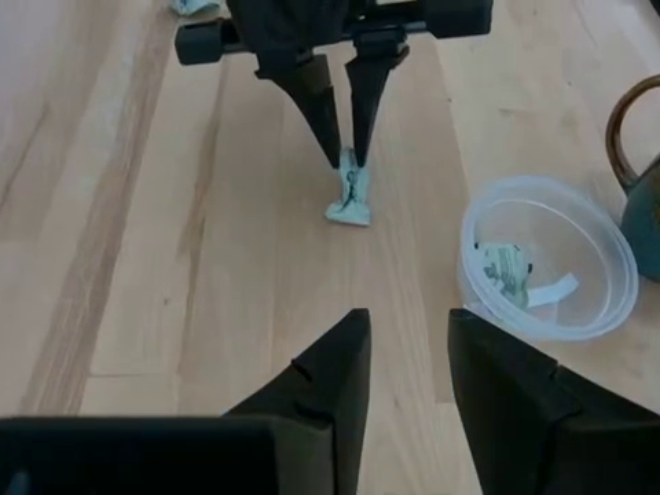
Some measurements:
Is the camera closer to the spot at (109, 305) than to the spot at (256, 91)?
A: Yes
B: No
A
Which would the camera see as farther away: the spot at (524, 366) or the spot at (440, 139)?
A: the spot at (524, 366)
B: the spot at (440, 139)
B
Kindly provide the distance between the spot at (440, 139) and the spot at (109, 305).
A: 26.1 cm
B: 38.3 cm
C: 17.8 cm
A
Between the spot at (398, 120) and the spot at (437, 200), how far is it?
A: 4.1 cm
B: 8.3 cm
B
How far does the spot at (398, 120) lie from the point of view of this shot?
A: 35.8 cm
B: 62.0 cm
A
